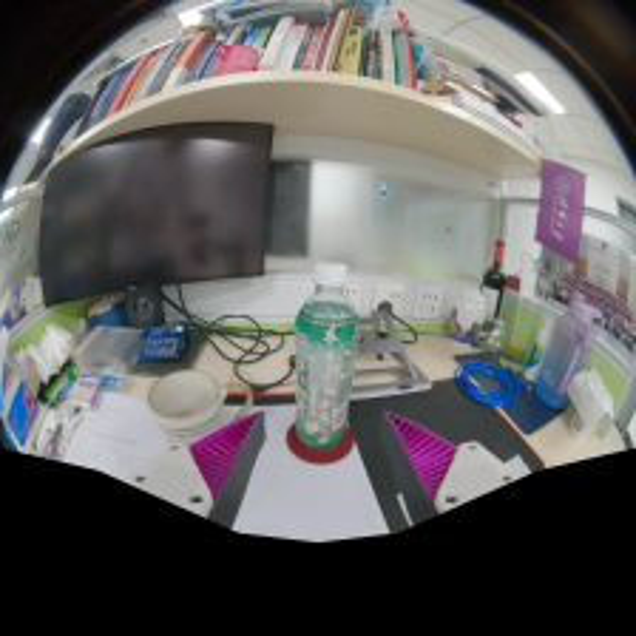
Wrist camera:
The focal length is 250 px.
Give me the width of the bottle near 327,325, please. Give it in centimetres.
5cm
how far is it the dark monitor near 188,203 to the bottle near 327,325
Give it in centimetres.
36cm
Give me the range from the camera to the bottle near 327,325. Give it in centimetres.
21cm
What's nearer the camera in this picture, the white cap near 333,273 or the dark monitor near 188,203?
The white cap
